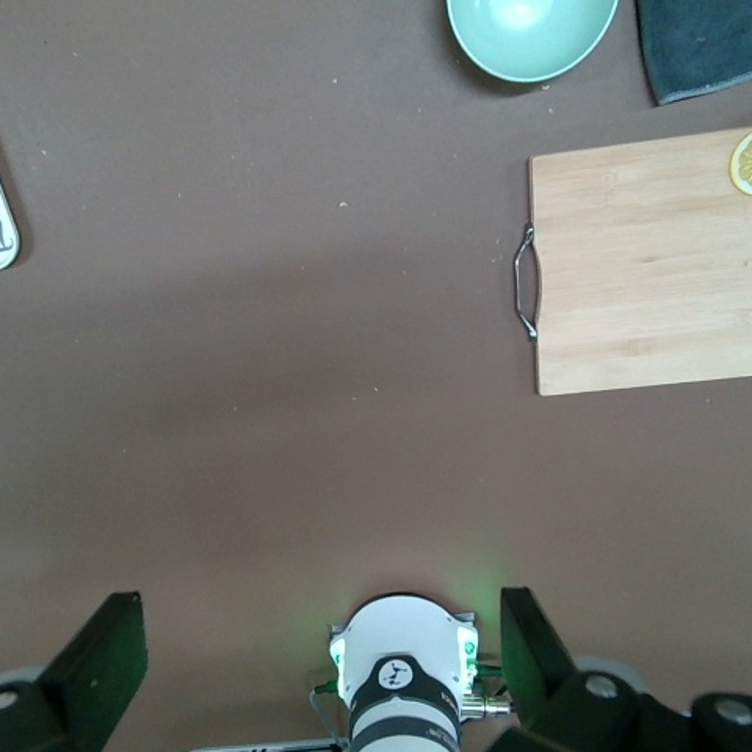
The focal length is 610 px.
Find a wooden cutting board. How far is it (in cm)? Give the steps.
Pixel: (665, 267)
Edge pixels: (686, 136), (708, 378)
Span in the image = √((708 - 686)² + (378 - 136)²) = 243 px
True span ≈ 23.6 cm
Distance = focal length × true span / span in the image = 610 × 23.6 / 243 = 59.2 cm
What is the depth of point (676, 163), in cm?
54.3
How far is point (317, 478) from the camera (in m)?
0.690
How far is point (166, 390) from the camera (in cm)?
66.3
